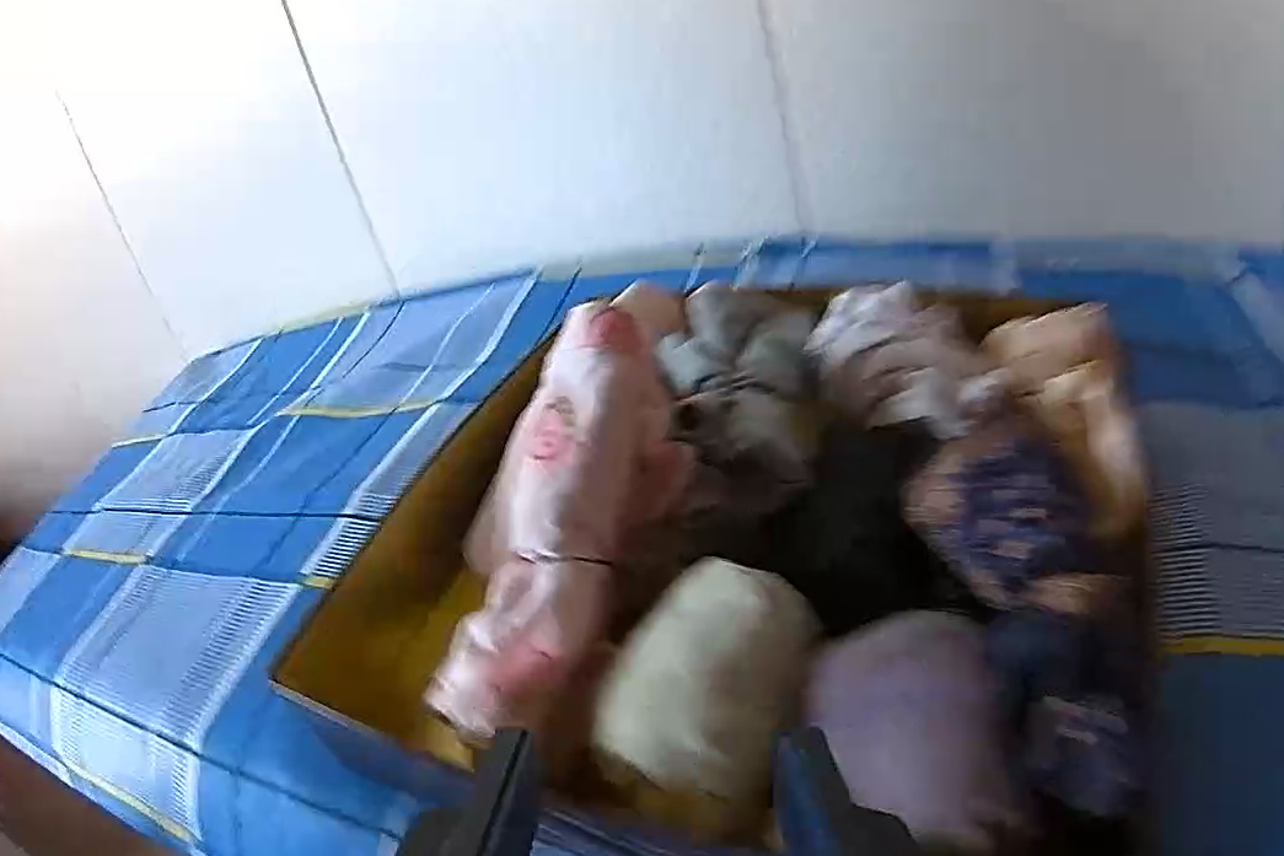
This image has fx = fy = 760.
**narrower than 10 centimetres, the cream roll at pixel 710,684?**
yes

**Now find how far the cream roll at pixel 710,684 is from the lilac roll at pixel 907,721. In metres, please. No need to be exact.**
That's roughly 0.05 metres.

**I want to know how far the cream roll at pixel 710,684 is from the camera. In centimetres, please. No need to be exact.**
It's 21 centimetres away.

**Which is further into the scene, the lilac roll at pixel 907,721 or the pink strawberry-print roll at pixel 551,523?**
The pink strawberry-print roll is deeper.

